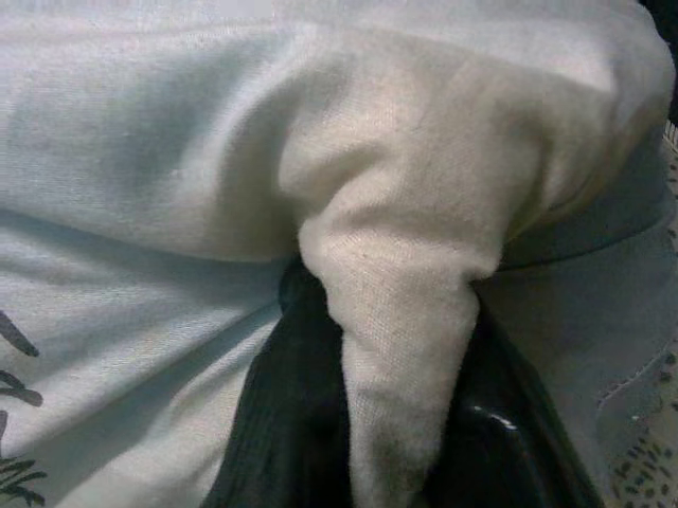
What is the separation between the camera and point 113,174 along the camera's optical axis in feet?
0.207

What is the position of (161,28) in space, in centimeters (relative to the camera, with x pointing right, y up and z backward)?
(-2.7, 3.3, -6.5)

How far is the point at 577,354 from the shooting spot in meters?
0.119

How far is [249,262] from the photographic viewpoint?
86 millimetres

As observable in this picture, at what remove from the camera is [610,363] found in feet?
0.408

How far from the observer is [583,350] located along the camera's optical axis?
120mm

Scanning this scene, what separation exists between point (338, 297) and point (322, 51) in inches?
1.33

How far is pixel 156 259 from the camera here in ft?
0.265

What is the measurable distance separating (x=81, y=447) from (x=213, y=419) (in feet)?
0.107

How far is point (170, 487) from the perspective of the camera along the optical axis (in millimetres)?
99

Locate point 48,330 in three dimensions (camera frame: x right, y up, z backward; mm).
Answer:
(-58, -16, -86)

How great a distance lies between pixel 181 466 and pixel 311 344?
59 mm

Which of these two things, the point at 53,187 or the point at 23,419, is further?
the point at 23,419

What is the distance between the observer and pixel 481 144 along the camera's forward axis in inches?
2.28

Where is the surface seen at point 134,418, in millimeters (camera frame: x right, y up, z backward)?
(-47, -38, -98)

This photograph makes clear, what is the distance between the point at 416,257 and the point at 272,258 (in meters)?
0.035

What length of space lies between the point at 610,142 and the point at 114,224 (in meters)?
0.079

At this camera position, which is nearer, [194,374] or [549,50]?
[549,50]

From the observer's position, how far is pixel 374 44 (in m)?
0.059

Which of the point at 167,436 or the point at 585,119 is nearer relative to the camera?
the point at 585,119
